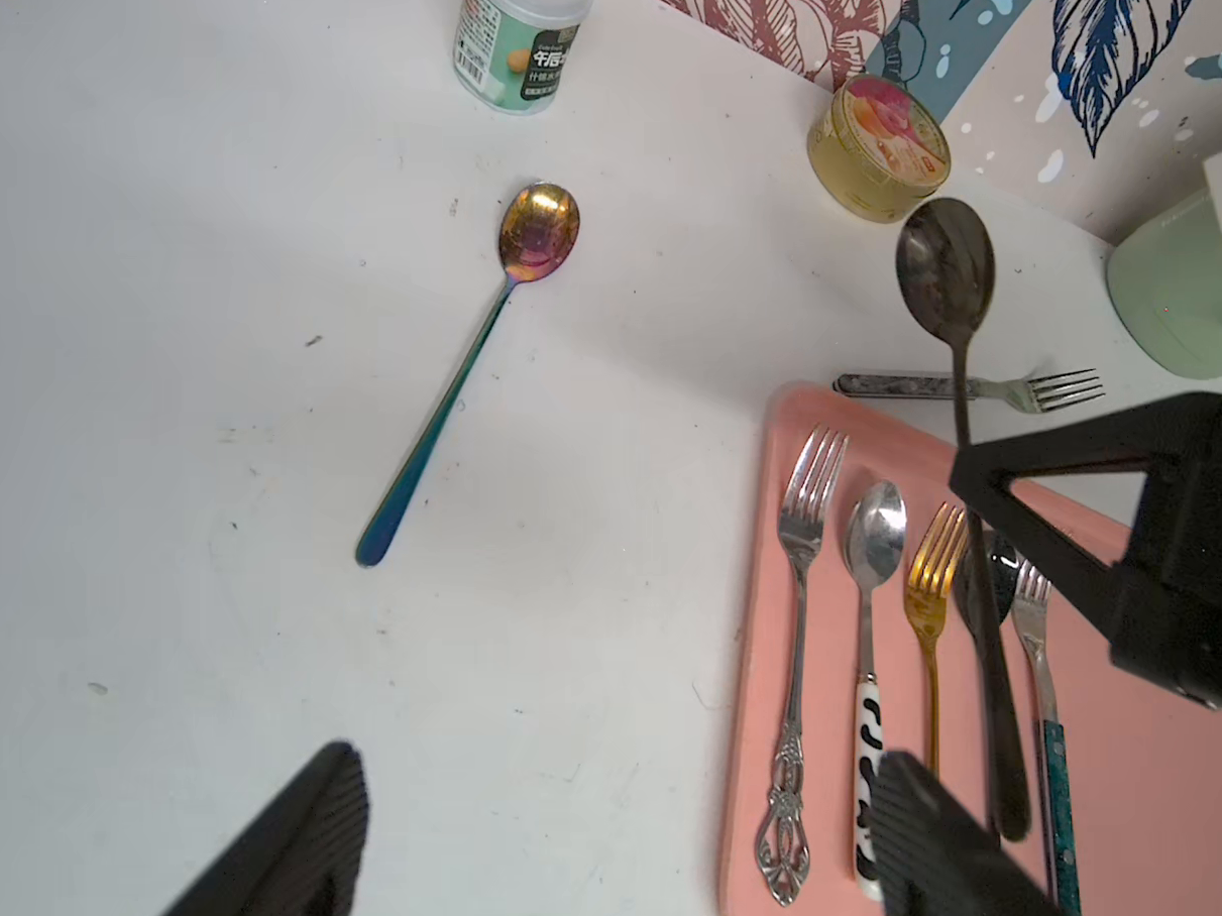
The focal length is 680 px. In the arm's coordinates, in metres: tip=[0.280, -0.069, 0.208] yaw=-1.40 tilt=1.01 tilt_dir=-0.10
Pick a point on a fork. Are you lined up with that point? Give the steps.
Fork: pixel (813, 477)
Where the gripper would land, going straight down: (424, 777)
Gap right in the picture: about 0.188 m
Gap up in the picture: about 0.134 m
Picture right, in the arm's axes = (cos(yaw), sin(yaw)) = (cos(-1.40), sin(-1.40)) = (0.170, -0.985)
Picture up, in the arm's axes = (-sin(yaw), cos(yaw)) = (0.985, 0.170)
Move = gap right * picture right + gap up * picture up = 0.188 * (0.170, -0.985) + 0.134 * (0.985, 0.170) = (0.164, -0.162) m
New position = tip + move = (0.280, -0.069) + (0.164, -0.162) = (0.444, -0.231) m
Length of the move = sqrt(0.164^2 + (-0.162)^2) = 0.231 m
Lined up (within 0.02 m)? 0.231 >= 0.02, so no
